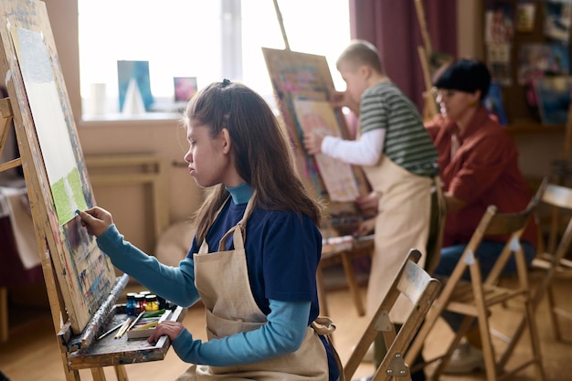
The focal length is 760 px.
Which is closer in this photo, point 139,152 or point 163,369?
point 163,369

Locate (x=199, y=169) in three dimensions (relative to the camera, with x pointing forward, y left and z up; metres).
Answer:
(1.52, 0.17, 0.04)

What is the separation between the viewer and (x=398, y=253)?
2.77 m

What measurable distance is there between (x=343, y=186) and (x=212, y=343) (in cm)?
155

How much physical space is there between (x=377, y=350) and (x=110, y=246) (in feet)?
4.80

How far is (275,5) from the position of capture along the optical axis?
288 cm

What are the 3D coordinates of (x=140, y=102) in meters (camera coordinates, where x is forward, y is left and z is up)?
(4.18, 0.80, 0.48)

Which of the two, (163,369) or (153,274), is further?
(163,369)

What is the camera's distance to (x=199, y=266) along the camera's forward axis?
60.1 inches

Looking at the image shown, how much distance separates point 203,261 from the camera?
1.52 meters

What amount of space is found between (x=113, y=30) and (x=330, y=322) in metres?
2.94

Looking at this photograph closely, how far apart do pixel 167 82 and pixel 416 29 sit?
4.87ft

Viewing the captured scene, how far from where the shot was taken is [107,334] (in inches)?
59.7

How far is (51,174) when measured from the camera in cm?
151

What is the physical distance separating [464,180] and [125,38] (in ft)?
6.83

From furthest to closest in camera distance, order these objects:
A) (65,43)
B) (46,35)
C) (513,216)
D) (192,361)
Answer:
(65,43), (513,216), (46,35), (192,361)

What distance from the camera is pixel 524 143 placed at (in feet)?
16.6

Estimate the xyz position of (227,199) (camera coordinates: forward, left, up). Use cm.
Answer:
(167, 13, -2)

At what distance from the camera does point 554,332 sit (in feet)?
11.3

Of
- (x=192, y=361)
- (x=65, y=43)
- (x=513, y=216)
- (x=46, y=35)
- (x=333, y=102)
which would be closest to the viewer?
(x=192, y=361)

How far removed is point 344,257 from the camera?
287 centimetres

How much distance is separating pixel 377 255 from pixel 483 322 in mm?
458

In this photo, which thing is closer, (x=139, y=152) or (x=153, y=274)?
(x=153, y=274)
